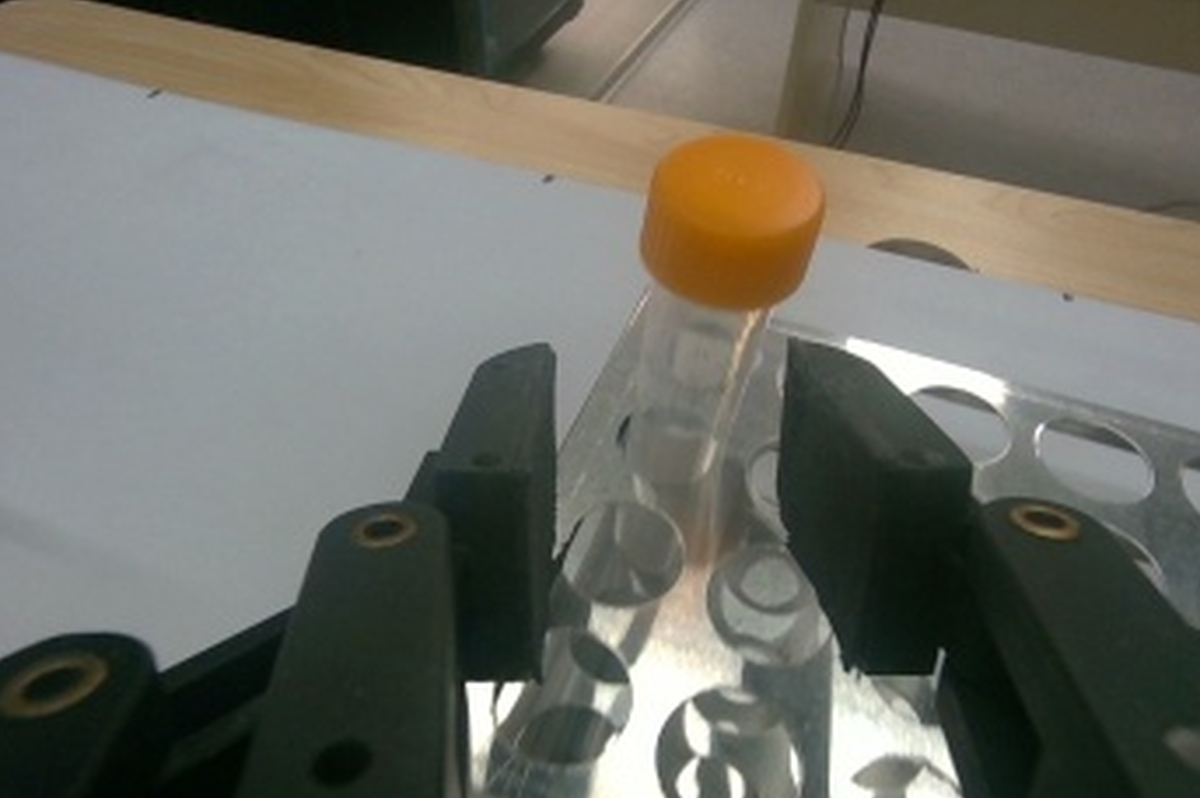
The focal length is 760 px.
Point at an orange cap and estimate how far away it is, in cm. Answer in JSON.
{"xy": [736, 197], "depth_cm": 8.8}
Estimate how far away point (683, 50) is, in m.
1.959
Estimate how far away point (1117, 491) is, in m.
0.210
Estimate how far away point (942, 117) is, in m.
1.761
